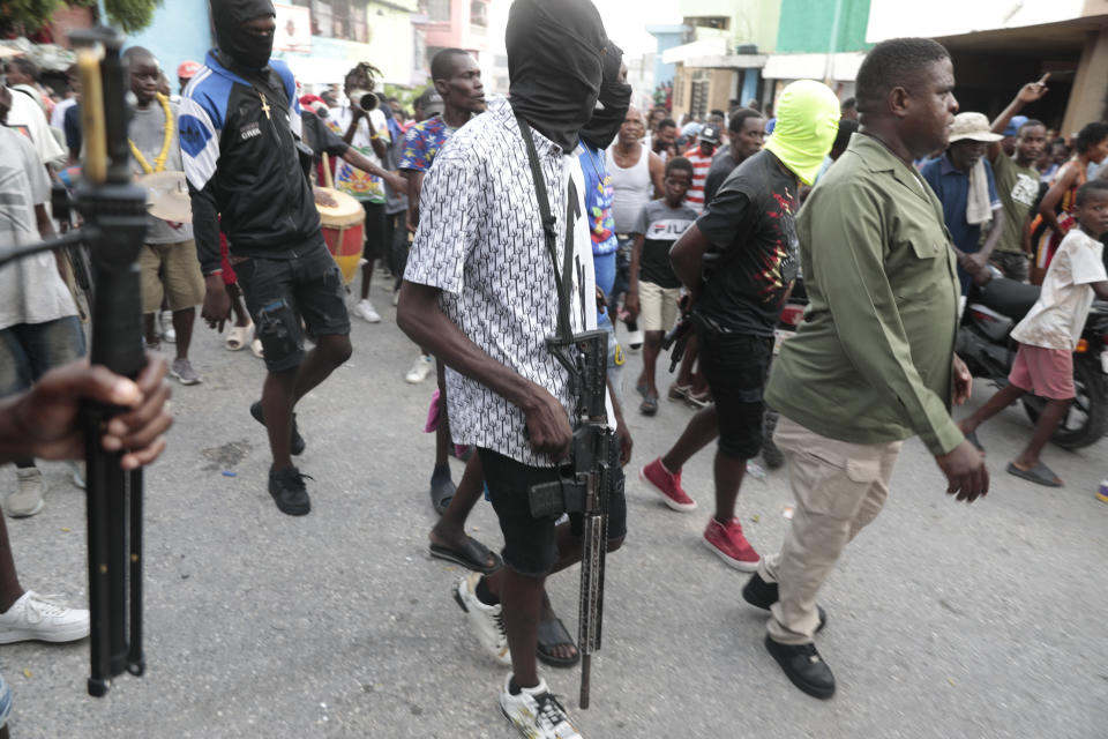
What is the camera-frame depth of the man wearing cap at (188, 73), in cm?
843.0
